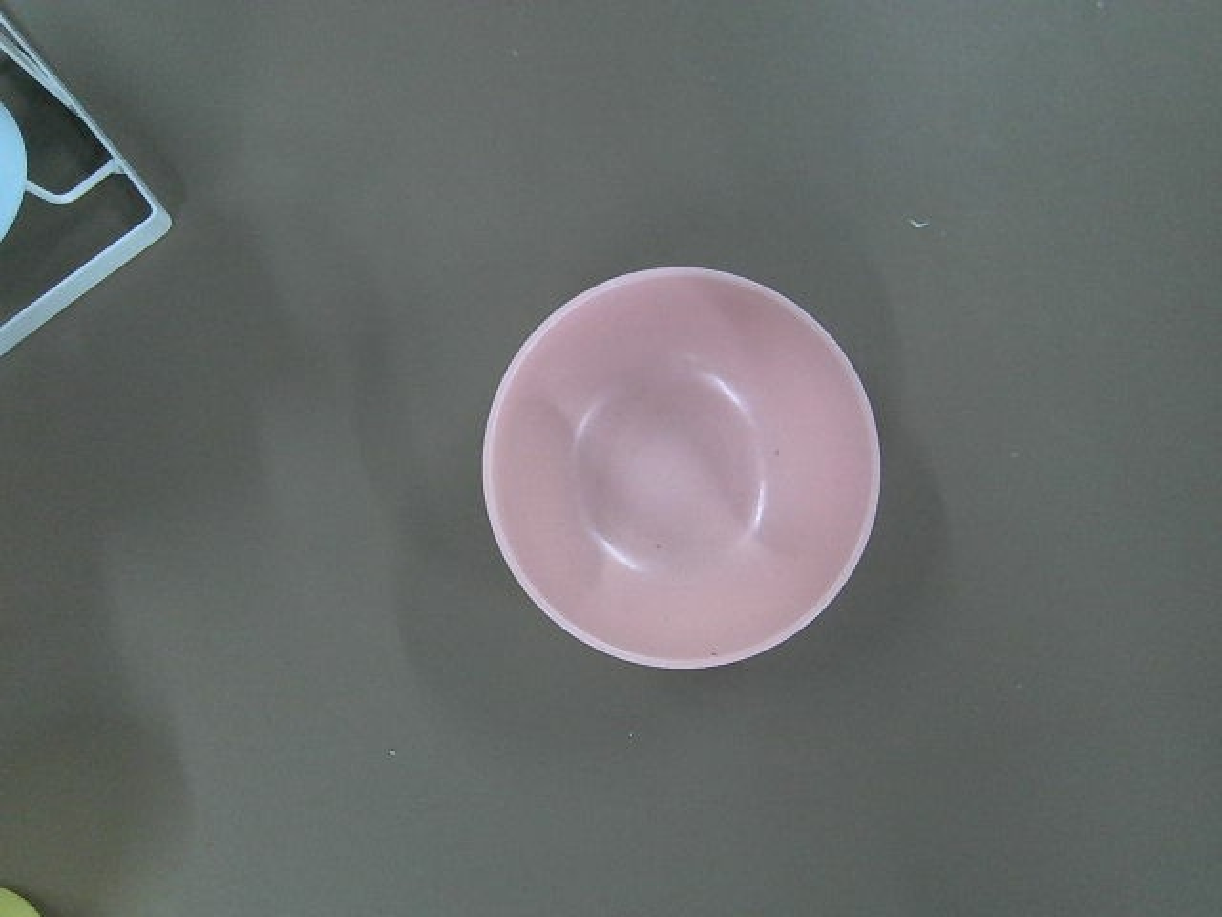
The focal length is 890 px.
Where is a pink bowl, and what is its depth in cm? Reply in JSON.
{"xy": [680, 440], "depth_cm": 35.0}
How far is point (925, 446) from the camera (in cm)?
36.2
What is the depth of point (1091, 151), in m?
0.376
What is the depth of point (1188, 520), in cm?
36.7
